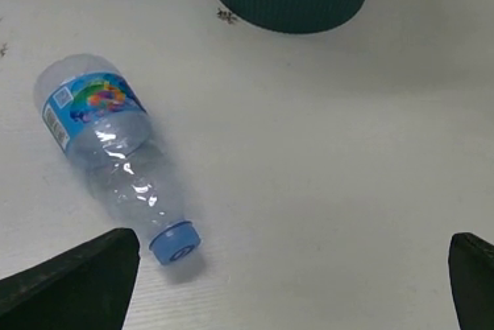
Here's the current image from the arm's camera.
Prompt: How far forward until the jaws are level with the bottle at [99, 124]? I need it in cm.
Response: 16.7cm.

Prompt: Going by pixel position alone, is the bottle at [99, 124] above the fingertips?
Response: Yes.

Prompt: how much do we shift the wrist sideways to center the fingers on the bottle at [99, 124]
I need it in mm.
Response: Left by 137mm.

